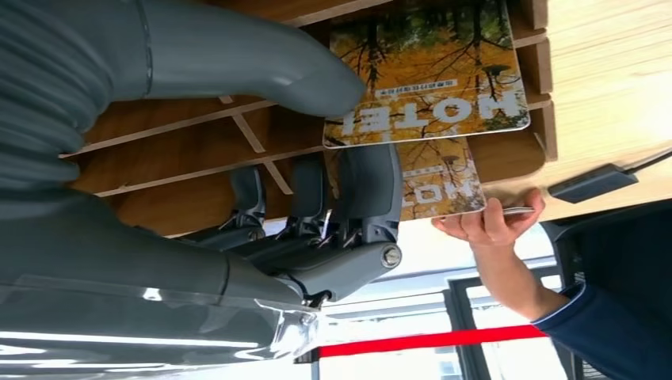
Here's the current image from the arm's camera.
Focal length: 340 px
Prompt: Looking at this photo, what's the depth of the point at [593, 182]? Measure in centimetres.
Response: 43.4 centimetres

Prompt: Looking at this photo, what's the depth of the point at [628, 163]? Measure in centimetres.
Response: 43.1 centimetres

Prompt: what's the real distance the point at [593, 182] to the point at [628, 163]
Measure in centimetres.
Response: 4.9 centimetres

